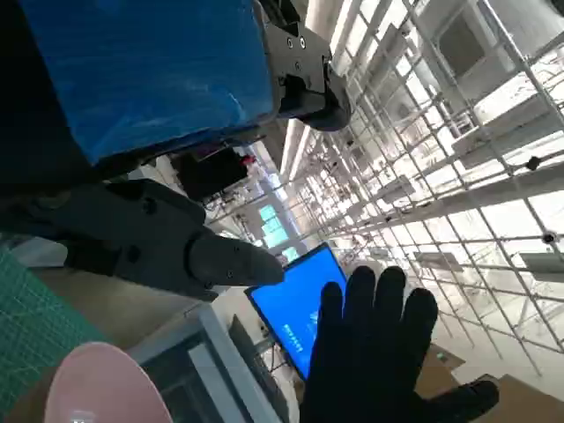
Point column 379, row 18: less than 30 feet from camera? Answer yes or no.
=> Yes
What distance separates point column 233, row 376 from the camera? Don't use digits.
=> Three feet
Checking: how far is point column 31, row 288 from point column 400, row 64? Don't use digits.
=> Twelve feet
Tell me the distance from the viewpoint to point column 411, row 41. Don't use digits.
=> Ten feet
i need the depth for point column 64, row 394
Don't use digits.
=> One foot
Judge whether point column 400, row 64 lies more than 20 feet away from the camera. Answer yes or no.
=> No
